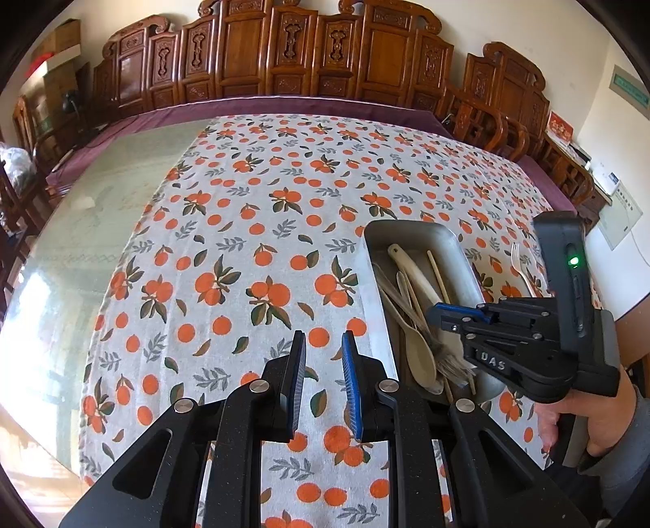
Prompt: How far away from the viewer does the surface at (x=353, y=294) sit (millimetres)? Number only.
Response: 279

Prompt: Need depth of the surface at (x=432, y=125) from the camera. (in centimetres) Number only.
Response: 91.8

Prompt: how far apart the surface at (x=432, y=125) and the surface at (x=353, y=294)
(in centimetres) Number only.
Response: 106.3

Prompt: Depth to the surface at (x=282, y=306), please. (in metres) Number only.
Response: 0.263

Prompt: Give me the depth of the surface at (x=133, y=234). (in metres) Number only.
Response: 0.296

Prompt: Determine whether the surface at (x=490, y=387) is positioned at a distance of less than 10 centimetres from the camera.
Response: no

